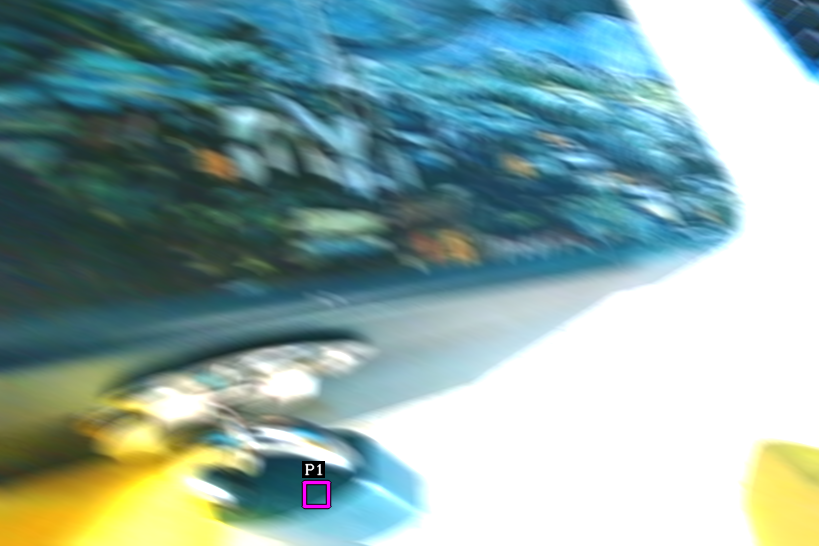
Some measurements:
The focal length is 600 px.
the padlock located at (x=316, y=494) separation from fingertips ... 26 mm
